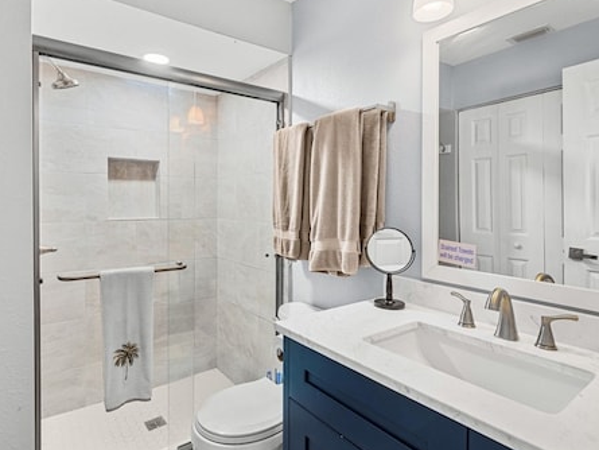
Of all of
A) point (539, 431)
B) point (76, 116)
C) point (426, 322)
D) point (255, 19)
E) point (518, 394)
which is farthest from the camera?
point (255, 19)

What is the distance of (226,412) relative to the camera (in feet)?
4.93

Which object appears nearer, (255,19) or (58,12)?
(58,12)

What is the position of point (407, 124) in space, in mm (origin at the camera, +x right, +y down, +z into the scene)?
(426, -406, 1435)

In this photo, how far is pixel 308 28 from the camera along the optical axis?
187 centimetres

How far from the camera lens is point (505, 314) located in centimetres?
108

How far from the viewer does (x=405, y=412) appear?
2.69 feet

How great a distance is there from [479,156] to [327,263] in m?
0.72

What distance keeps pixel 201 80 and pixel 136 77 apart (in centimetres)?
32

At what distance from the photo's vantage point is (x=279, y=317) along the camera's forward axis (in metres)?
1.94

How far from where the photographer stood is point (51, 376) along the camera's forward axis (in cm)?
152

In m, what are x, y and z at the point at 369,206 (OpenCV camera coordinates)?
(0.28, -0.08, 1.50)

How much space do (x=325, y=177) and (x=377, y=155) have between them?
0.25m

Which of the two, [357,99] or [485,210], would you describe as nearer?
[485,210]

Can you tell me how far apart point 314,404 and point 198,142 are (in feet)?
4.49

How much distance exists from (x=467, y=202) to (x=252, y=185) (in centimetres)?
117

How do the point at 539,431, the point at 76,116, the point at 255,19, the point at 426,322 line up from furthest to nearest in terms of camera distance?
the point at 255,19 → the point at 76,116 → the point at 426,322 → the point at 539,431

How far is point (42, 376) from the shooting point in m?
1.44

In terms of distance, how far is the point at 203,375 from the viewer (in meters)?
2.00

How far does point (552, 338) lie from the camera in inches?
40.1

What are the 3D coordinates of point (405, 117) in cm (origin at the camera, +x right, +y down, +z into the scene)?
(42, -43, 144)

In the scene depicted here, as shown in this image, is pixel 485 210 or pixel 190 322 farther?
pixel 190 322

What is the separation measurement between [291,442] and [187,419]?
987 mm
